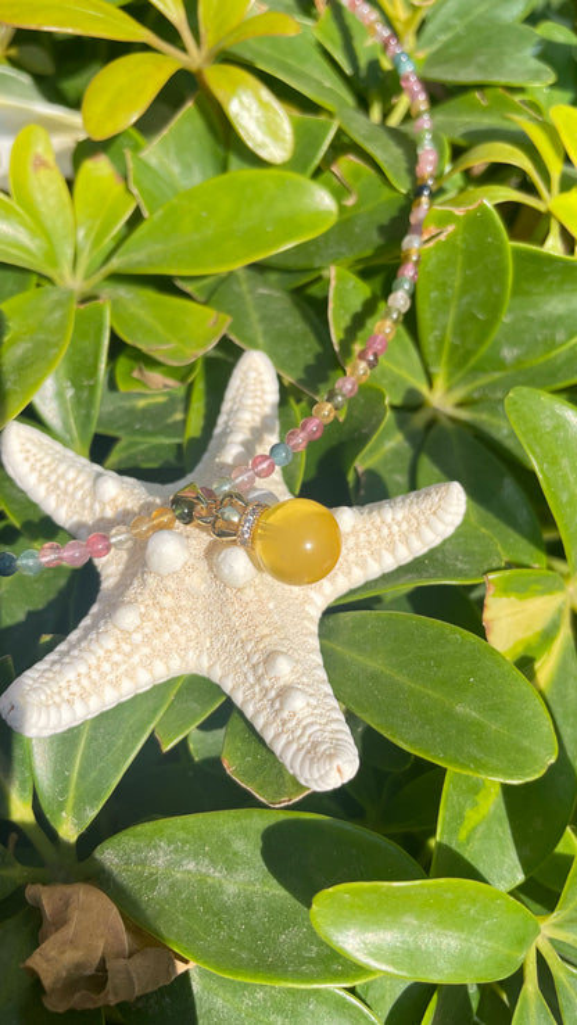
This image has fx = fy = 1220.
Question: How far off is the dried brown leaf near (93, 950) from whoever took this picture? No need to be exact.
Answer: Looking through the camera, the dried brown leaf near (93, 950) is about 184mm away.

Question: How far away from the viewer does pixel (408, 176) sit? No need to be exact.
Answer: Pixel (408, 176) appears at a camera distance of 237mm.

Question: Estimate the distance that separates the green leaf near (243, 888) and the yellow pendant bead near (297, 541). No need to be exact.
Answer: A straight line from the green leaf near (243, 888) to the yellow pendant bead near (297, 541) would be 55mm long.

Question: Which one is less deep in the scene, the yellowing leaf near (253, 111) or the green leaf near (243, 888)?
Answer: Of the two, the yellowing leaf near (253, 111) and the green leaf near (243, 888), the one nearest the camera is the green leaf.

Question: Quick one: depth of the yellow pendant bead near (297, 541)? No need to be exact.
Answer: The estimated depth of the yellow pendant bead near (297, 541) from the camera is 199mm.

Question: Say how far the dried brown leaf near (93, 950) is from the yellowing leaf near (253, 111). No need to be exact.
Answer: Straight-line distance, the dried brown leaf near (93, 950) to the yellowing leaf near (253, 111): 148mm.

